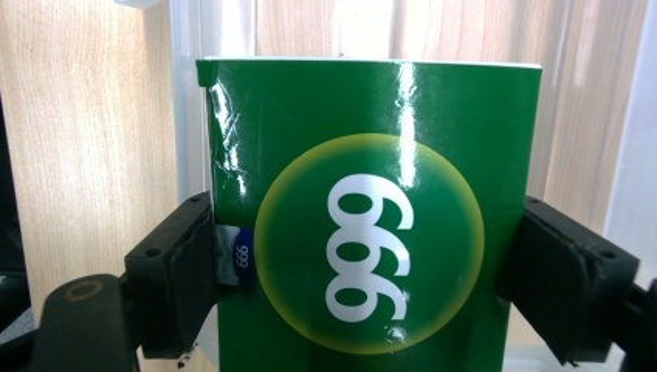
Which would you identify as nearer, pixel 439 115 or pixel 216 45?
pixel 439 115

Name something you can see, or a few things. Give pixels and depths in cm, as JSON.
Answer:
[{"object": "green box", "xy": [434, 101], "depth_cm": 7.2}]

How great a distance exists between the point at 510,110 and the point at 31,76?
0.228 metres

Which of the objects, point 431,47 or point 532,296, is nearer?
point 532,296

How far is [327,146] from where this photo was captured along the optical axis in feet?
0.244

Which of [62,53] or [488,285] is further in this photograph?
[62,53]

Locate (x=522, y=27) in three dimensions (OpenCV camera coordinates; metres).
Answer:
(0.110, -0.089, 0.188)

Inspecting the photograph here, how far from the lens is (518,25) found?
7.39 inches

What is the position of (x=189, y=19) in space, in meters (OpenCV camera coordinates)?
(-0.073, -0.088, 0.178)

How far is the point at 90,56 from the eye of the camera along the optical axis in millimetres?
178

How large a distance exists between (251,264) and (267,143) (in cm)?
2.9

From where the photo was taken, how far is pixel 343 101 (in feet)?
0.238

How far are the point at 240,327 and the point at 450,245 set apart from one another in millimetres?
55

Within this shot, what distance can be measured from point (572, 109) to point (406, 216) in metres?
0.184

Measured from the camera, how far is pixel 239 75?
2.86 inches

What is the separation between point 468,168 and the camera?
75 millimetres

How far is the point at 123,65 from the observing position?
0.180m

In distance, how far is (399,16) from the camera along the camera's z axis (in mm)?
183
